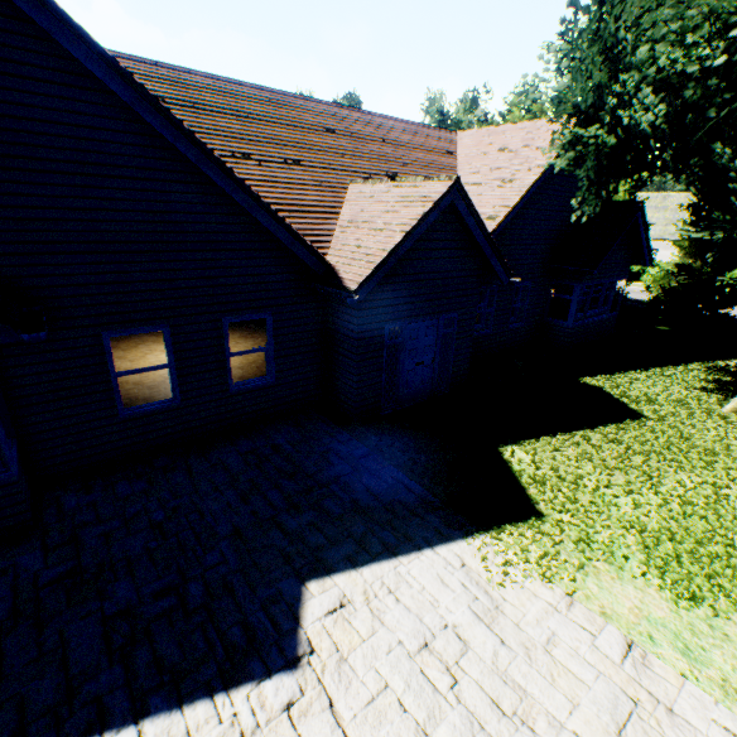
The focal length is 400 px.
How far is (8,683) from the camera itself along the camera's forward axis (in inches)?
164

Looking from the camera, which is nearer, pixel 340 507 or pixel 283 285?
pixel 340 507

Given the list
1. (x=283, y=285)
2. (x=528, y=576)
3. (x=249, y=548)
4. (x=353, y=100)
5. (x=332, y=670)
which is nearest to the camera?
(x=332, y=670)

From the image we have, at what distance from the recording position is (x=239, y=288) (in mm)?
8087

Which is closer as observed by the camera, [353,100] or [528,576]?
[528,576]

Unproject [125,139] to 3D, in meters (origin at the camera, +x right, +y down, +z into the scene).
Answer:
(-3.70, -3.51, 6.33)

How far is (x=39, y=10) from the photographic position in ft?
16.8

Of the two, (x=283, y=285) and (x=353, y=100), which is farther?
(x=353, y=100)

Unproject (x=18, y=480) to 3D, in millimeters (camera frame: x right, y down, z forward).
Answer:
(-4950, 1579, 5828)

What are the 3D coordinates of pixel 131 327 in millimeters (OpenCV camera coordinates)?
(-4107, -717, 7150)

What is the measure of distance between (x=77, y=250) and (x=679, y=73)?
31.3 ft

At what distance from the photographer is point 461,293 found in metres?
10.5

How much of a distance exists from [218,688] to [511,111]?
26.8m

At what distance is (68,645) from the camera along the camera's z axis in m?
4.54

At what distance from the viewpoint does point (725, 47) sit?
571 centimetres

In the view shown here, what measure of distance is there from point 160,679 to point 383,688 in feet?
7.62

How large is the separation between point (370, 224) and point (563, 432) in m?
6.57

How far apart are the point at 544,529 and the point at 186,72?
526 inches

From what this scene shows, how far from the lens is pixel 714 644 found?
468 cm

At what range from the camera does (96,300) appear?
672 cm

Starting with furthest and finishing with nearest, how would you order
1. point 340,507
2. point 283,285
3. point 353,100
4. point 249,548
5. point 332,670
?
point 353,100 > point 283,285 > point 340,507 > point 249,548 > point 332,670

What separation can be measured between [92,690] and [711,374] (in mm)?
17145

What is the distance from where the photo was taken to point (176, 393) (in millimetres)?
7931
